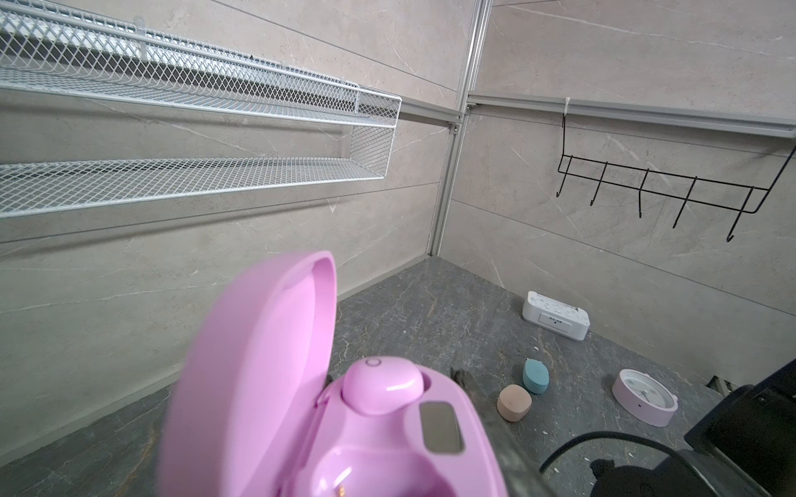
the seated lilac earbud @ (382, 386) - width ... 1.4cm
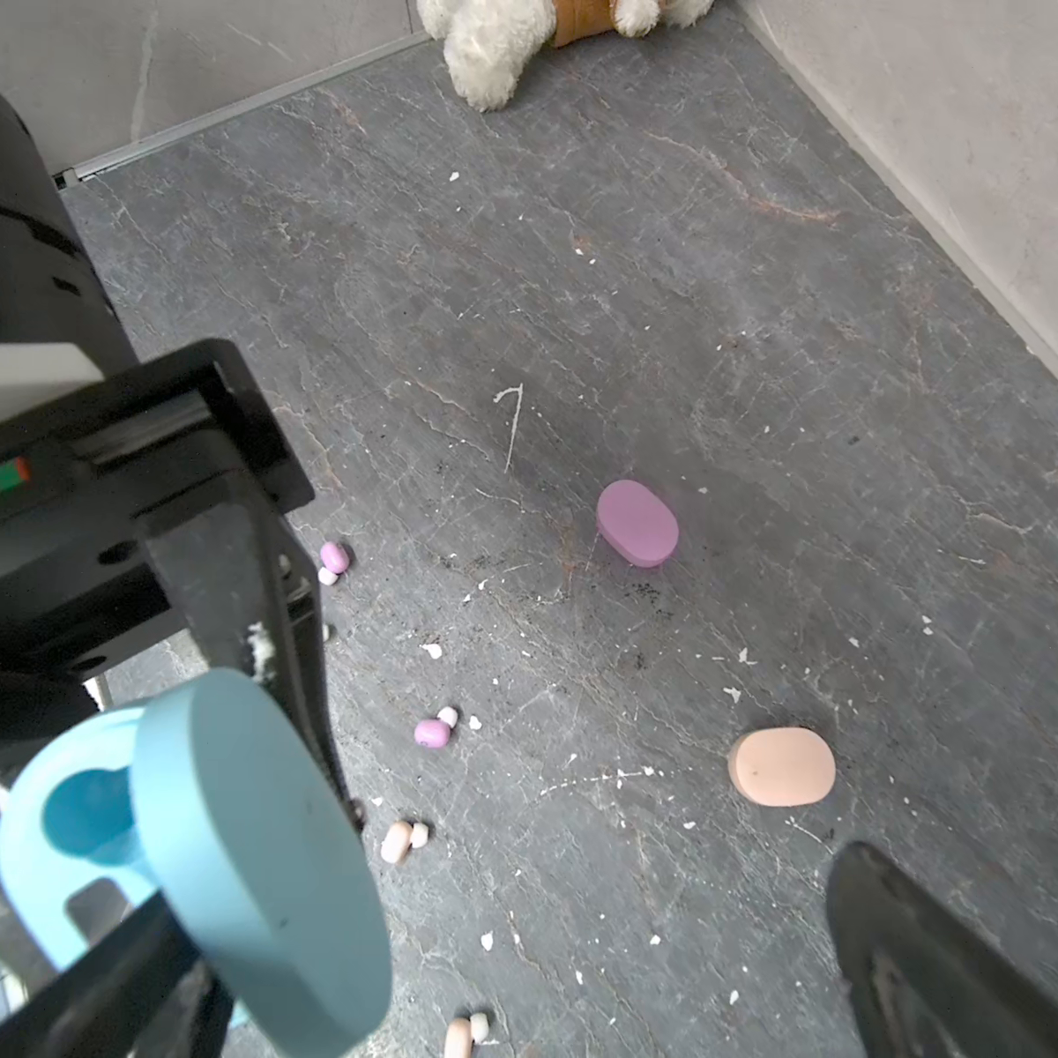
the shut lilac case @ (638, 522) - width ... 6.0cm
